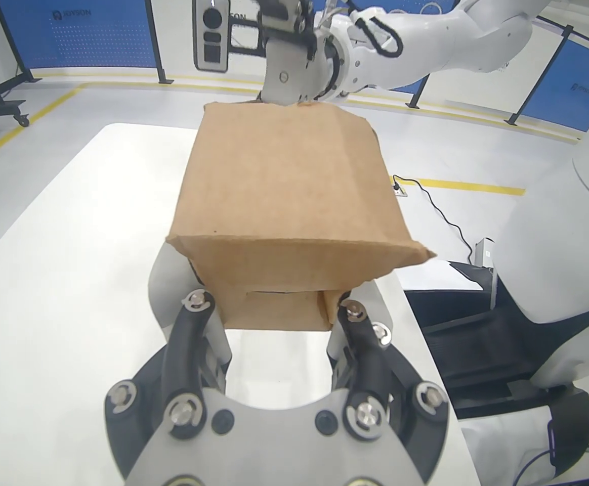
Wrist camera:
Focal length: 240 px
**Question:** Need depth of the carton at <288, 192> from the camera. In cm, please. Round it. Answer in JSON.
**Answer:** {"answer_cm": 8}

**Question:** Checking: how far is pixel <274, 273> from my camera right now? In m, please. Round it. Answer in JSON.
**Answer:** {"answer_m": 0.08}

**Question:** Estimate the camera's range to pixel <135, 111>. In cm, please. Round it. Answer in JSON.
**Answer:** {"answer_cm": 203}

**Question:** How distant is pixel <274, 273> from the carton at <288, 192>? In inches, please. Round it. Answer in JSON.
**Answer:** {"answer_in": 1}

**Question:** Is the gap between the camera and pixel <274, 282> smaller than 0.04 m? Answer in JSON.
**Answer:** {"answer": false}

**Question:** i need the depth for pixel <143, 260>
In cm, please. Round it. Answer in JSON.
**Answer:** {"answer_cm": 32}

